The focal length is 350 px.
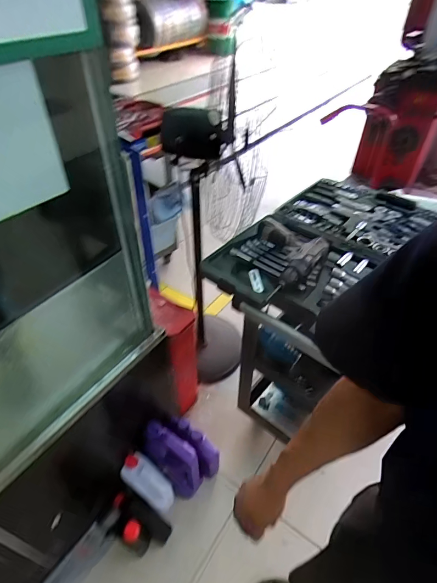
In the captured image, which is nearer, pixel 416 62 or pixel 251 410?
pixel 251 410

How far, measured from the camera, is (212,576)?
1076 mm

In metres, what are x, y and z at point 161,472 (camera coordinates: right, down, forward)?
(-0.189, 0.596, 1.162)

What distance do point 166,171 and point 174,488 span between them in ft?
4.474

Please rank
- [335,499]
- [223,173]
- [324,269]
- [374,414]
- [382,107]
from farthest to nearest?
[382,107] > [335,499] > [223,173] > [324,269] > [374,414]

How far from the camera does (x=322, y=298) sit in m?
0.829

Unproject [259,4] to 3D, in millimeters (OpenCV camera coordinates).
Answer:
(237, -1646, 2018)

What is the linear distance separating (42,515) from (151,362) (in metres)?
0.566

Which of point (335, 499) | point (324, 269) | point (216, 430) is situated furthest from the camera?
point (216, 430)

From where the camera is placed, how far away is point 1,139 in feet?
1.818

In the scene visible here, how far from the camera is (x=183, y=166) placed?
1.103 metres

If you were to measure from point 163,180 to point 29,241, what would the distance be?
892 mm

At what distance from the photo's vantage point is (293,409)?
1292 millimetres

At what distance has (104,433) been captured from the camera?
3.738ft

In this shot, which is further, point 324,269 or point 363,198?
point 363,198

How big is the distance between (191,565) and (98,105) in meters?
1.272

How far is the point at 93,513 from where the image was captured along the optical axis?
44.41 inches

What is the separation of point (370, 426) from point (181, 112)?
0.840 m

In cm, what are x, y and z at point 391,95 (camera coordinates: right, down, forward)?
(114.7, -130.0, 234.1)

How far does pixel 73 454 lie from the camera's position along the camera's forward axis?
1.115 m

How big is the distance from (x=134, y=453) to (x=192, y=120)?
103.8cm

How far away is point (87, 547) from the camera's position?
1.097 meters

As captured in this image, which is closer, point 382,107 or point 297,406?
point 297,406
